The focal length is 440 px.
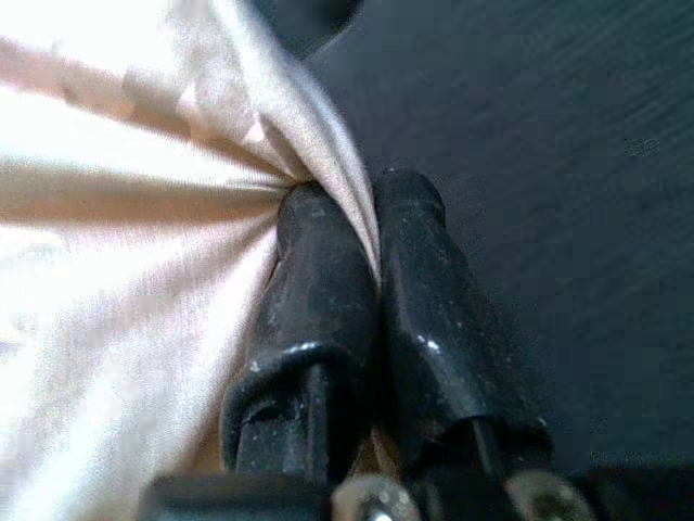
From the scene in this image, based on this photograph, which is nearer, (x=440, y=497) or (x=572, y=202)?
(x=440, y=497)

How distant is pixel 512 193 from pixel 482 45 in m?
0.05

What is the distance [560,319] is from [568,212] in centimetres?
3.6

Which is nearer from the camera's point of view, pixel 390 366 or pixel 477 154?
pixel 390 366

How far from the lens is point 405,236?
0.214 feet

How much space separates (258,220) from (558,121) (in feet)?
0.36

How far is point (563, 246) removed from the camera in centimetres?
14.5

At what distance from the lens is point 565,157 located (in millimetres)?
141

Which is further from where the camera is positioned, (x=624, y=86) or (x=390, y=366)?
(x=624, y=86)

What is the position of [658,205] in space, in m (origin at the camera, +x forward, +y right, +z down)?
(0.127, 0.091, -0.014)

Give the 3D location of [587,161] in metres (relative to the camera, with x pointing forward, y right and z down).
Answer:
(0.137, 0.076, -0.030)

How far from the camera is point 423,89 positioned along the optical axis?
0.557 ft

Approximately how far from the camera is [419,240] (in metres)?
0.06

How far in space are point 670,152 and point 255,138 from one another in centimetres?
11.8

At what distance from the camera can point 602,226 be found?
13.7 centimetres

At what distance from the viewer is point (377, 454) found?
0.06 meters

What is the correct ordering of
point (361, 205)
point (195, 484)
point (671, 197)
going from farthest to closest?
point (671, 197), point (361, 205), point (195, 484)

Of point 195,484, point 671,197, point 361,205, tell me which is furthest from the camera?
point 671,197

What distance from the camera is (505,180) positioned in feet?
0.51

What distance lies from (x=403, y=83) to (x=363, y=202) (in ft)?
0.40

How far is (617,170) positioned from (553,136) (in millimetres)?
22

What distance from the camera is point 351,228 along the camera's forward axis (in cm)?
6.7

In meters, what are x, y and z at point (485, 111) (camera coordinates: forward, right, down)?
(0.156, 0.049, -0.051)
